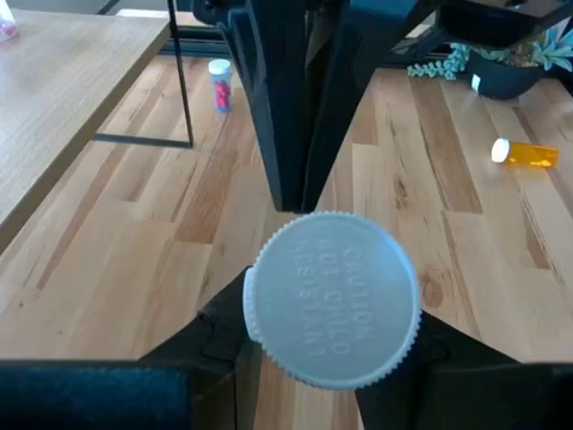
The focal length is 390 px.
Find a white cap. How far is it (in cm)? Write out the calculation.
Pixel: (332, 302)
Opposite edges: (271, 237), (397, 363)
Size in the image = √((397 − 271)² + (363 − 237)²) = 178 px
True size ≈ 2.7 cm
Depth = focal length × true size / size in the image = 390 × 2.7 / 178 = 5.9 cm
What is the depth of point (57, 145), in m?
0.230
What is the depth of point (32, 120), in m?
0.248
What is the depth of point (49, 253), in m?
0.357
